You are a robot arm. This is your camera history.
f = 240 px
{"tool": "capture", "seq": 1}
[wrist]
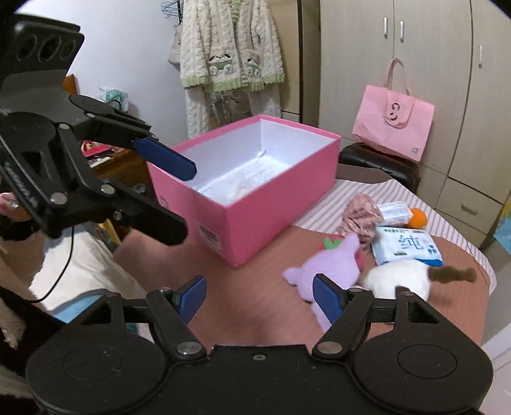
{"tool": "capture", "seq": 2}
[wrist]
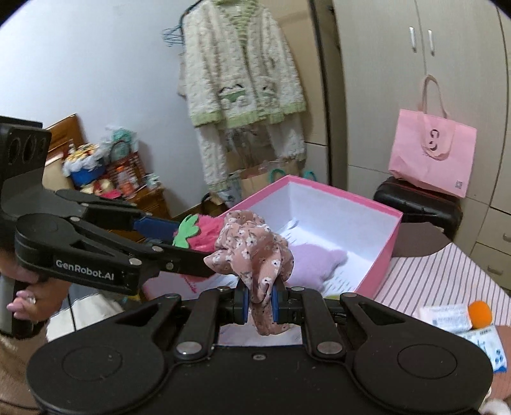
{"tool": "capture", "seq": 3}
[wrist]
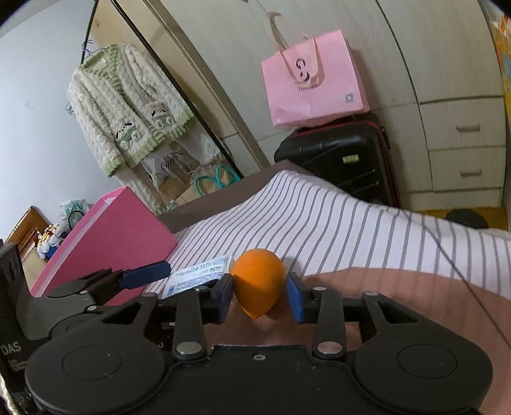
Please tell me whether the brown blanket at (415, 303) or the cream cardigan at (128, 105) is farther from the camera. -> Ranking the brown blanket at (415, 303) and the cream cardigan at (128, 105) by depth, the farther comes out as the cream cardigan.
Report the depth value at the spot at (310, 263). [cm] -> From where the picture was taken, the spot at (310, 263) is about 18.1 cm away.
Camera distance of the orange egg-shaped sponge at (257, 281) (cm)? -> Relative to the camera, the orange egg-shaped sponge at (257, 281) sits at a depth of 13.6 cm.
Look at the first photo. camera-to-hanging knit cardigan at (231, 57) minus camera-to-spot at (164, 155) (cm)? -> The difference in camera distance, the hanging knit cardigan at (231, 57) minus the spot at (164, 155), is 74.6 cm.
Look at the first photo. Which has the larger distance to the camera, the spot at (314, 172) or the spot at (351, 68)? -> Given the spot at (314, 172) and the spot at (351, 68), the farther one from the lens is the spot at (351, 68).
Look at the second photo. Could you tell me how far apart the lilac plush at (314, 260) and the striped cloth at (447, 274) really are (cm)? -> The vector from the lilac plush at (314, 260) to the striped cloth at (447, 274) has a length of 23.7 cm.
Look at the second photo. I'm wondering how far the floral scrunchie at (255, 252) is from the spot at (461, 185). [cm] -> The distance from the spot at (461, 185) to the floral scrunchie at (255, 252) is 82.0 cm.
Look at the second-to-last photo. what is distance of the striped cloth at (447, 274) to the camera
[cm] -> The distance from the camera to the striped cloth at (447, 274) is 29.8 cm.
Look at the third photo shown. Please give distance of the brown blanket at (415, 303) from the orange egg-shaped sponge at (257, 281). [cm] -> The vector from the brown blanket at (415, 303) to the orange egg-shaped sponge at (257, 281) has a length of 9.7 cm.
